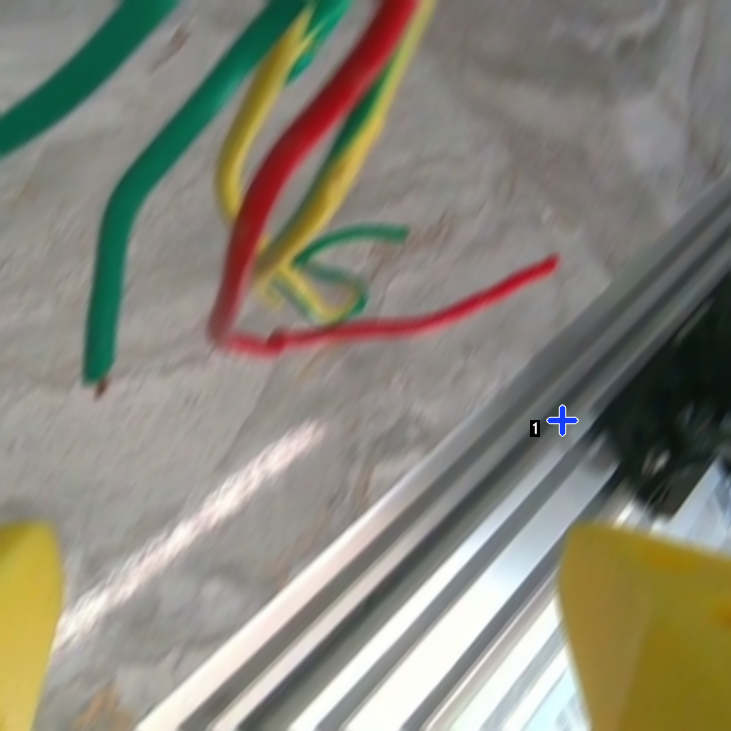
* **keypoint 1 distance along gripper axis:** 229mm
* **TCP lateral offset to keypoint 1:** 128mm right
